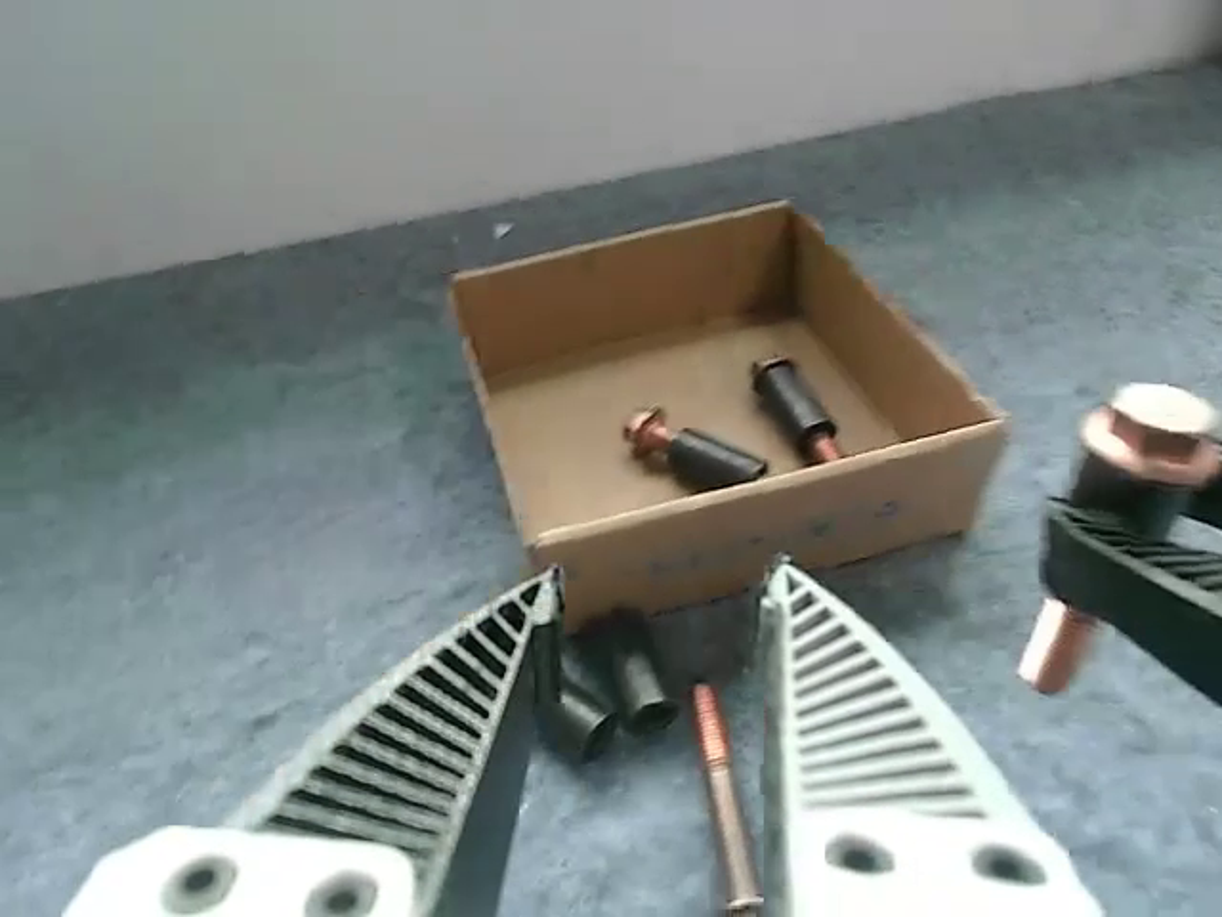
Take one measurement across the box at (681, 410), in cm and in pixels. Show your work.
True size ≈ 16.7 cm
Edge pixels: (498, 459), (931, 344)
Size in the image = √((931 - 498)² + (459 - 344)²) = 448 px
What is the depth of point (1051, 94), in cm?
52.8
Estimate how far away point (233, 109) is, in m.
0.424
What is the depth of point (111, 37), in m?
0.389
